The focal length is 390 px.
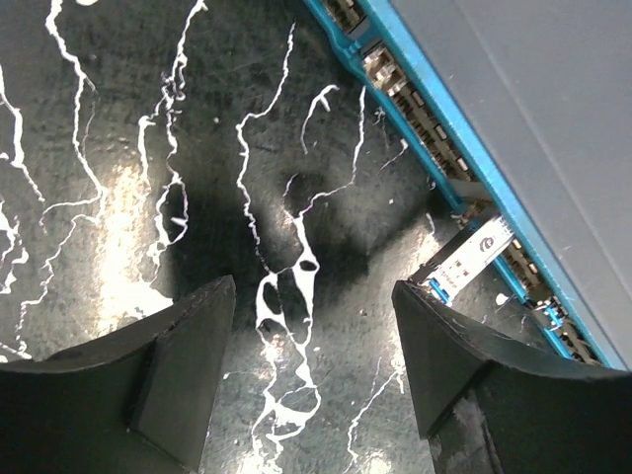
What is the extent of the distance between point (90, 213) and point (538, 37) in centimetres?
15.8

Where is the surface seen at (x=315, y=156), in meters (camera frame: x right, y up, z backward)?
(-0.001, 0.033, -0.150)

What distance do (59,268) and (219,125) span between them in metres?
0.077

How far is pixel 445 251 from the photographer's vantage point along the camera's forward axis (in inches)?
5.52

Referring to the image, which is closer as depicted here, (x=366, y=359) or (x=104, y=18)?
(x=104, y=18)

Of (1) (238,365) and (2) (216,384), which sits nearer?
(2) (216,384)

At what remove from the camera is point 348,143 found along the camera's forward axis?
0.152 meters

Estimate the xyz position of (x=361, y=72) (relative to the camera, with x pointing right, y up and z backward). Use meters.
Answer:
(0.016, 0.062, -0.141)

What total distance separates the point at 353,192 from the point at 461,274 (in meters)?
0.052

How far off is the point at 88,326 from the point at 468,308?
6.36 inches

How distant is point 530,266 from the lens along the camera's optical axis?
148mm

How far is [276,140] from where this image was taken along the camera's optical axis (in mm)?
145

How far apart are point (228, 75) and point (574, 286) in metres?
0.145

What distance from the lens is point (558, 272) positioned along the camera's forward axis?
13.4 cm

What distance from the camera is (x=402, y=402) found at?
0.182 metres

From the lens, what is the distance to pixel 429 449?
10.7 cm

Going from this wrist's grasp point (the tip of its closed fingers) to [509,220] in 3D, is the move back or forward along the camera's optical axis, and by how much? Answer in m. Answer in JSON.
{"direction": "back", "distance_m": 0.022}

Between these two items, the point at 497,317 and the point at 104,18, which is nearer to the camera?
the point at 104,18

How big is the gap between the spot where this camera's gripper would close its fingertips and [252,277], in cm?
2.5

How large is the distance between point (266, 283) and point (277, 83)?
77 millimetres

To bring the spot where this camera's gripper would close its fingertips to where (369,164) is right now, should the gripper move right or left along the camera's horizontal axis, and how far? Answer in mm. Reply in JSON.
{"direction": "right", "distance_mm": 23}

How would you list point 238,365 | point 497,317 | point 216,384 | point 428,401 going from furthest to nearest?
point 497,317, point 238,365, point 216,384, point 428,401

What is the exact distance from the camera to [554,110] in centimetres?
12.1

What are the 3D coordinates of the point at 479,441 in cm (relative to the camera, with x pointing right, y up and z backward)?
(3.2, -4.0, -7.6)

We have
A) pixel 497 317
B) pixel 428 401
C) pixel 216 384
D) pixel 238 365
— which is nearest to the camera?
pixel 428 401

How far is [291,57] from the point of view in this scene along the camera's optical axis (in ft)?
0.462

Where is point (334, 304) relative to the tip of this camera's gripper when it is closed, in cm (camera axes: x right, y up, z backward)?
(0.9, -0.8, -1.5)
